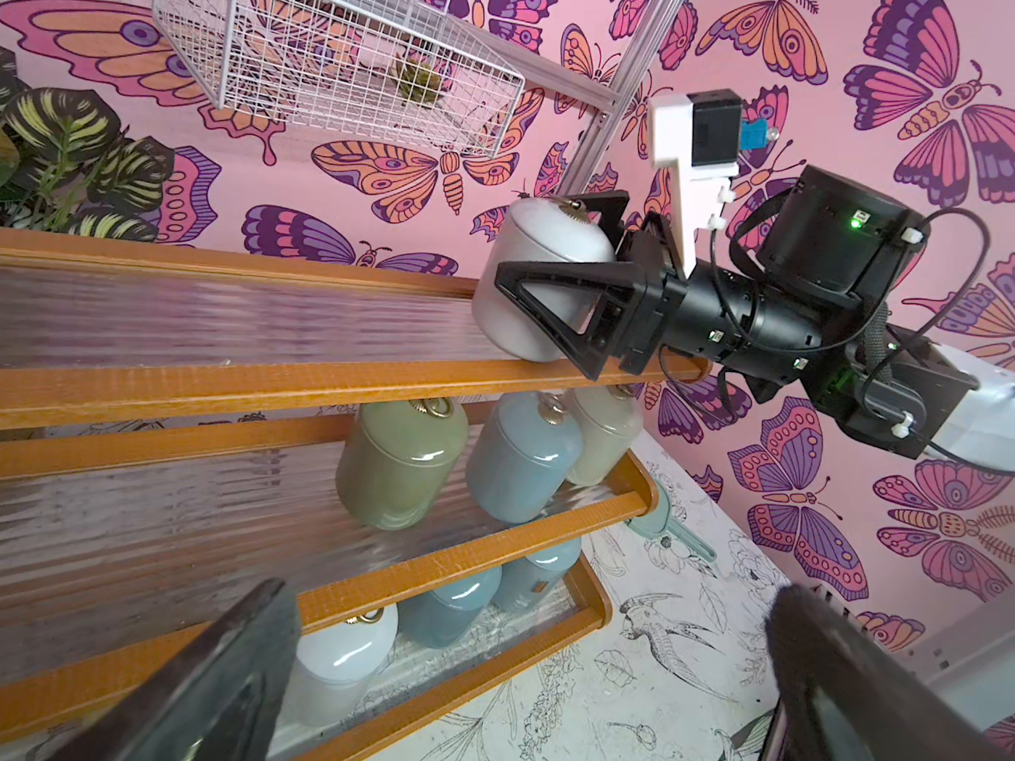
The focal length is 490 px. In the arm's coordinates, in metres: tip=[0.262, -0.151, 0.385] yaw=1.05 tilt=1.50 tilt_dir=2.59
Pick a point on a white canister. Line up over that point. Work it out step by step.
White canister: at (547, 231)
Where the gripper would land: below the image
Gap right in the image ≈ 0.009 m
Gap up in the image ≈ 0.216 m
Image right, in the arm's axes = (cos(yaw), sin(yaw)) = (cos(1.05), sin(1.05)) = (0.498, 0.867)
Image up, in the arm's axes = (-sin(yaw), cos(yaw)) = (-0.867, 0.498)
Move = gap right × image right + gap up × image up = 0.009 × (0.498, 0.867) + 0.216 × (-0.867, 0.498) = (-0.183, 0.115) m
Goal = tip + move = (0.262, -0.151) + (-0.183, 0.115) = (0.079, -0.036) m
Length of the move = √((-0.183)² + 0.115²) = 0.216 m
Lined up already (within 0.02 m)? 0.216 ≥ 0.02, so no
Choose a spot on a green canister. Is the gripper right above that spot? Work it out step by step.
Green canister: at (407, 442)
Where the gripper would land: below the image
Gap right in the image ≈ -0.023 m
Gap up in the image ≈ 0.173 m
Image right, in the arm's axes = (cos(yaw), sin(yaw)) = (cos(1.05), sin(1.05)) = (0.498, 0.867)
Image up, in the arm's axes = (-sin(yaw), cos(yaw)) = (-0.867, 0.498)
Move = gap right × image right + gap up × image up = -0.023 × (0.498, 0.867) + 0.173 × (-0.867, 0.498) = (-0.161, 0.066) m
Goal = tip + move = (0.262, -0.151) + (-0.161, 0.066) = (0.101, -0.085) m
Length of the move = √((-0.161)² + 0.066²) = 0.174 m
Lined up (within 0.02 m)? 0.174 ≥ 0.02, so no
